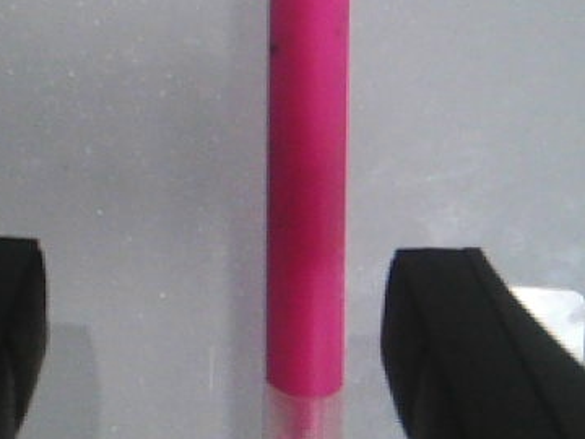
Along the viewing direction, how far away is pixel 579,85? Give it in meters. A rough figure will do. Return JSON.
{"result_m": 0.17}

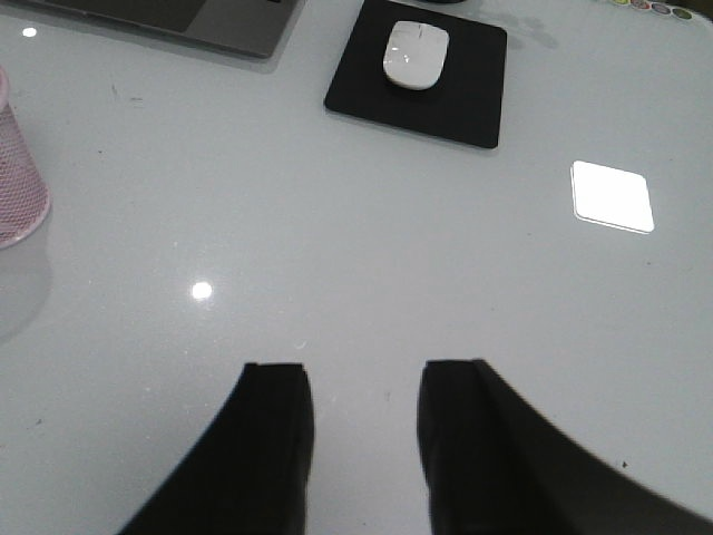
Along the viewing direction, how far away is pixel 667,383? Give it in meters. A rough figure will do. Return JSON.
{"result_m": 0.38}

